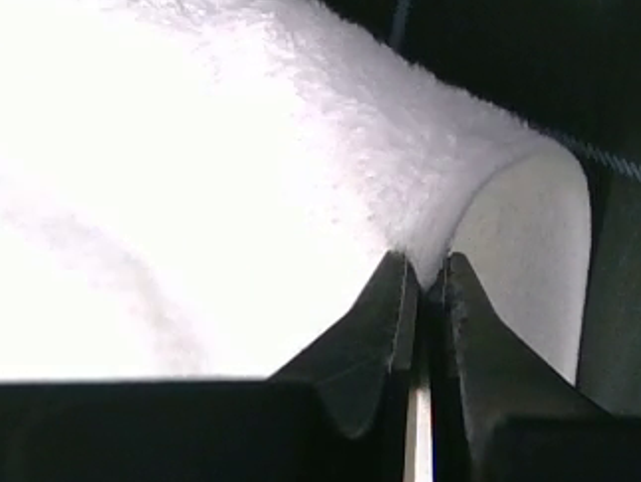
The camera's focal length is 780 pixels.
(1) Guess how far the point at column 245, row 110 is from the lens.
Solution: 17.6 centimetres
(2) Looking at this photo, what's the depth of the point at column 161, row 306?
Solution: 22.8 centimetres
(3) Find the distance between the point at column 640, row 137 and the camera.
Solution: 15.9 centimetres
